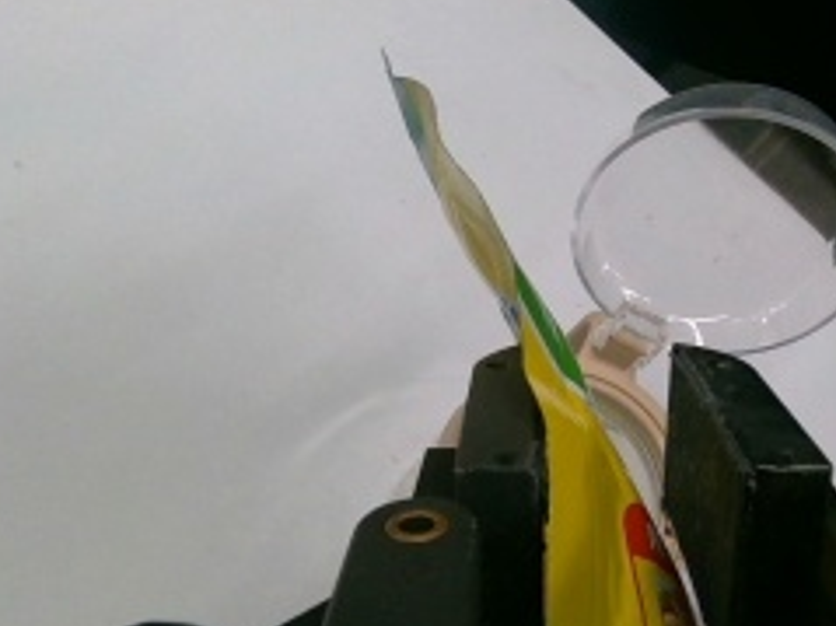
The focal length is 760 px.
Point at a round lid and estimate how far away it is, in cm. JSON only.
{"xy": [729, 208], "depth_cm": 20.5}
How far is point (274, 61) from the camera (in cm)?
35.0
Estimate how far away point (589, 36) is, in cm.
43.9
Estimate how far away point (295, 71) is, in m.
0.35
